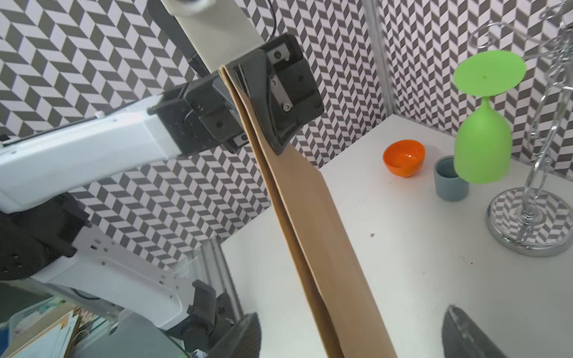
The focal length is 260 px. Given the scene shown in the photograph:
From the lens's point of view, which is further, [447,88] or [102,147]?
[447,88]

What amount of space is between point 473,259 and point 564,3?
42.6 cm

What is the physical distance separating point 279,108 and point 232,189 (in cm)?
54.9

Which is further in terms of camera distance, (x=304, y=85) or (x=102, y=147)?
(x=102, y=147)

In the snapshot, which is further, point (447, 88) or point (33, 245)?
point (447, 88)

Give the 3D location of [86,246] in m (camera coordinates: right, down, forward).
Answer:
(-0.252, 0.080, 0.378)

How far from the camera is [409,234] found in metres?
0.530

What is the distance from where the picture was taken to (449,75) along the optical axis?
1.956ft

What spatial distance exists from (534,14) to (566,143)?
24.0 cm

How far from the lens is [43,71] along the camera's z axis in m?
0.548

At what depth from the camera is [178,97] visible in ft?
0.891

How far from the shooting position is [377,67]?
2.654ft

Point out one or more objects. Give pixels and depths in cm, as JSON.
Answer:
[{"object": "grey-blue cup", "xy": [450, 181], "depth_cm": 50.2}, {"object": "upside-down green goblet", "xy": [483, 150], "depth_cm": 32.8}, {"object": "orange bowl", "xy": [404, 157], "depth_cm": 68.3}, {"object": "chrome rack", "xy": [531, 225], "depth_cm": 41.4}]

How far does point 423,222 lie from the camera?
0.533 m

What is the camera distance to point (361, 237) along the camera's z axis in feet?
1.888

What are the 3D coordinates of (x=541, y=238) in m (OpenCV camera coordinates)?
(0.455, 0.100, 0.396)

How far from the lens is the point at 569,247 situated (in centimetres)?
38.2

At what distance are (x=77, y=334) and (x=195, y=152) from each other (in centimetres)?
70.7
